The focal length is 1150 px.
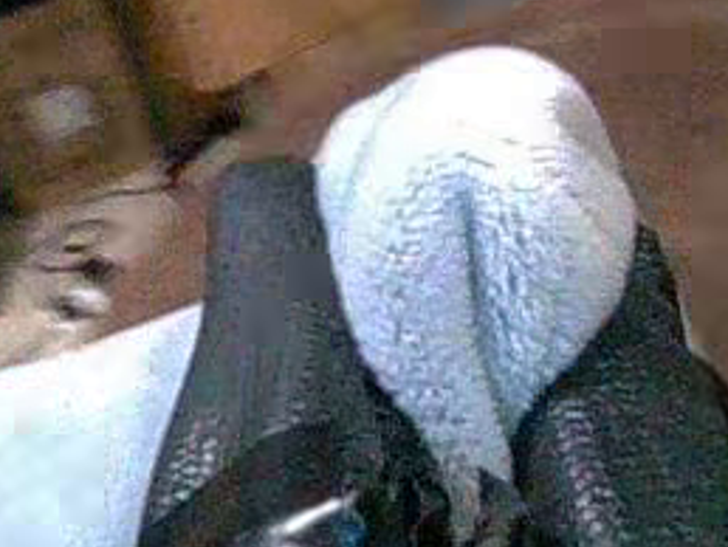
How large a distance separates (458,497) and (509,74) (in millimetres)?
24

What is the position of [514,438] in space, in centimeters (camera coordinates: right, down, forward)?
(0.9, 0.9, 6.9)

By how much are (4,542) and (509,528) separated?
43 millimetres

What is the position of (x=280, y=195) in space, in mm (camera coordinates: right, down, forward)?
(-5, -5, 74)

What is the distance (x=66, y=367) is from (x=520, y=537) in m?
0.05

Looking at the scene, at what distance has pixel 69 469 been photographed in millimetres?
90

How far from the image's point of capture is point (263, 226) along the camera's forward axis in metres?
0.07

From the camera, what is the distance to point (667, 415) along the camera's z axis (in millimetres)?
67

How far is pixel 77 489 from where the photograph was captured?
0.290 ft

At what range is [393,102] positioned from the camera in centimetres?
6.8

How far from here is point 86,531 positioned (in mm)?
86

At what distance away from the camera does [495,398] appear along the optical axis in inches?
2.73

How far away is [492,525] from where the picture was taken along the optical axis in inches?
2.63

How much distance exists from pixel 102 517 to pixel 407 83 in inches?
1.56

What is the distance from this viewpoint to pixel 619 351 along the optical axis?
70 mm

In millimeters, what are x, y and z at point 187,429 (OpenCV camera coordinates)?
(-10, 9, 68)
